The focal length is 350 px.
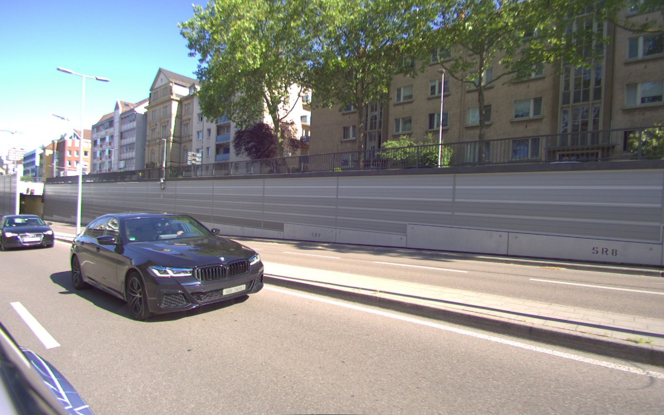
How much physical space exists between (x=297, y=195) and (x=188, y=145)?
4582 centimetres

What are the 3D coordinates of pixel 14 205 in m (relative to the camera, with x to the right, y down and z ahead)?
(-30.42, -0.06, 33.57)

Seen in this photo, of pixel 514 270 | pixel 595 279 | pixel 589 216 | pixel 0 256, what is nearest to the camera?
pixel 595 279

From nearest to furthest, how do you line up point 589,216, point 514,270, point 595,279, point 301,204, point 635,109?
1. point 595,279
2. point 514,270
3. point 589,216
4. point 301,204
5. point 635,109

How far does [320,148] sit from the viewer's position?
37.7 meters

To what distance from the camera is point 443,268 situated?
10.1 m

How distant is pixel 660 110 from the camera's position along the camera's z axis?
1982 cm

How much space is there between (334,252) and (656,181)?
1056 centimetres

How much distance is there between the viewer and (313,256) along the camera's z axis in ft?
43.3

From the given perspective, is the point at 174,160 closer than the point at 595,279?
No

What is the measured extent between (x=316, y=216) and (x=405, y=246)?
5.45 meters

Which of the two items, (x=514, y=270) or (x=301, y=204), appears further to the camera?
(x=301, y=204)

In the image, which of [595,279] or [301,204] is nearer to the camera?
[595,279]

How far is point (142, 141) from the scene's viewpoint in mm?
70772

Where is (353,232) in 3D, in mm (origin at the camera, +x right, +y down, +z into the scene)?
(1278, 1248, 16759)

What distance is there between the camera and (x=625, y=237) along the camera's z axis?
1018 cm

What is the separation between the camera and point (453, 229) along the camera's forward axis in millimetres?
13527

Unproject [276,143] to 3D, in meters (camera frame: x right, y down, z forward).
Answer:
(-5.46, -6.59, 37.04)

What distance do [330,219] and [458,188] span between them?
6.75 meters

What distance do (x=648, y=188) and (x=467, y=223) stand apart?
205 inches

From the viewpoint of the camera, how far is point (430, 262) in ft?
38.4

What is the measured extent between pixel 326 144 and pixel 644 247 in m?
29.7

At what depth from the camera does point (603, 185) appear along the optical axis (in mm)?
10550
